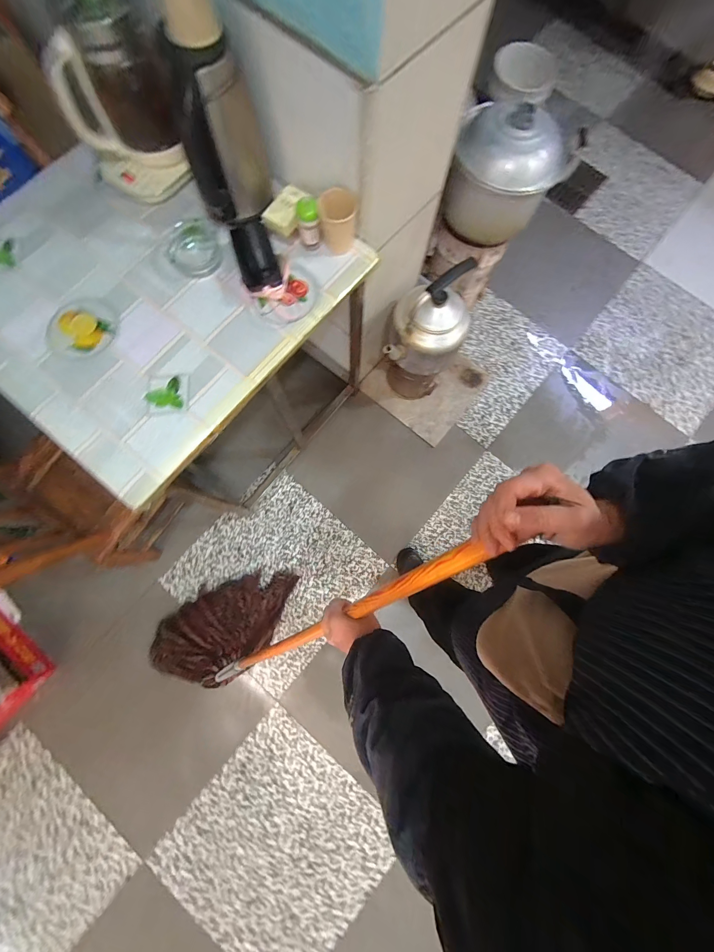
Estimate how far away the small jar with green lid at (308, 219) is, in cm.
63.9
